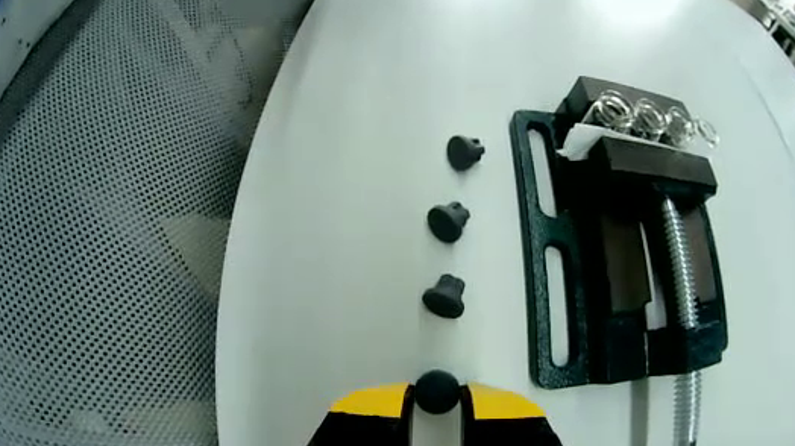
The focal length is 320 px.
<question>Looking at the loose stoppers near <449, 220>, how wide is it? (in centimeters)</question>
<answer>1.8 centimeters.</answer>
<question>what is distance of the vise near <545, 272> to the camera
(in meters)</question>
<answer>0.144 meters.</answer>
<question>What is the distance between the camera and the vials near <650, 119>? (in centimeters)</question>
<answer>12.3 centimeters.</answer>
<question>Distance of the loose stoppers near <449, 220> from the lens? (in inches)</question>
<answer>5.7 inches.</answer>
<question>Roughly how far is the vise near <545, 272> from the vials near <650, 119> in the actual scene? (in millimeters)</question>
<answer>93 millimeters.</answer>
